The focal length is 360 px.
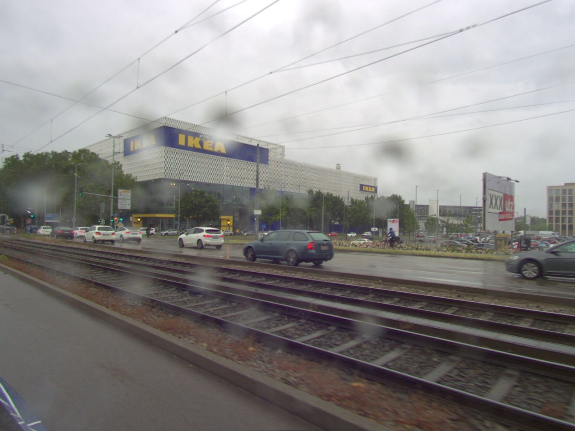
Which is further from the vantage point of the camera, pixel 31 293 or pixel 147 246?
pixel 147 246

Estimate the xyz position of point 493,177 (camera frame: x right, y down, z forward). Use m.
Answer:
(15.93, -2.82, 27.58)

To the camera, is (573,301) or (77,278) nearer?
(573,301)

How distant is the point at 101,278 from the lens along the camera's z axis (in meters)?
12.6

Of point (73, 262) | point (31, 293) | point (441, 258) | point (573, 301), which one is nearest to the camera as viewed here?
point (31, 293)

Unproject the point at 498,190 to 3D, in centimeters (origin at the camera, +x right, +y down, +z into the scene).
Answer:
(1664, -190, 2824)

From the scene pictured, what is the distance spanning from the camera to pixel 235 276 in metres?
12.9

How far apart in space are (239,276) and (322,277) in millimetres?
2966

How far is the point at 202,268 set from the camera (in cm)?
1568

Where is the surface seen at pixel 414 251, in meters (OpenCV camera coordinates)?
(10.63, 2.96, 29.99)

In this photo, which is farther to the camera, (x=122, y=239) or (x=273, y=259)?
(x=122, y=239)

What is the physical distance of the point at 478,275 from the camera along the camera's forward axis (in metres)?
13.6

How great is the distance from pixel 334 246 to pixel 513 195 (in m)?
25.8

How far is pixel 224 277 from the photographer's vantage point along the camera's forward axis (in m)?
13.3

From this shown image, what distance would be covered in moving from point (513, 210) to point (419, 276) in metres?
24.0

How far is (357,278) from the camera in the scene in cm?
1098

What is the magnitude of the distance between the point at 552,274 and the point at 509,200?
2189 cm

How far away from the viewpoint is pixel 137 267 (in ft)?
49.3

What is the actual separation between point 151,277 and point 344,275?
6.50 meters

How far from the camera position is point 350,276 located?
36.2ft

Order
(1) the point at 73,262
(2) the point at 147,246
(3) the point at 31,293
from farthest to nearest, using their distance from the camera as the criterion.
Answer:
(2) the point at 147,246, (1) the point at 73,262, (3) the point at 31,293

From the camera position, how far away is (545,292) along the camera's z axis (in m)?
11.5

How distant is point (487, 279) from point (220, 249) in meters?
17.7
